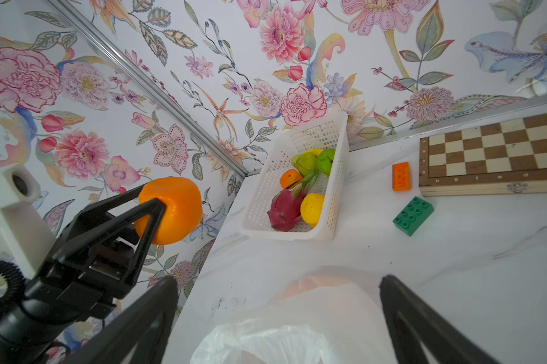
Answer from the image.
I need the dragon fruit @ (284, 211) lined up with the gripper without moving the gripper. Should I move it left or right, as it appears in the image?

Left

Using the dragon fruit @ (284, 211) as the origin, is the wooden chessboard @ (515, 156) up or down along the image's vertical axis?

Up

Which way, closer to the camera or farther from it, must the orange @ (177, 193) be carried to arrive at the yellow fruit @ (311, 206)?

Farther

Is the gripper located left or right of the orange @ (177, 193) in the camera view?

Right

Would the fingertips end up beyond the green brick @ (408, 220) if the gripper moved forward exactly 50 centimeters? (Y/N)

Y

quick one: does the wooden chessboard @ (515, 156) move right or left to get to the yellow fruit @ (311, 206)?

Left

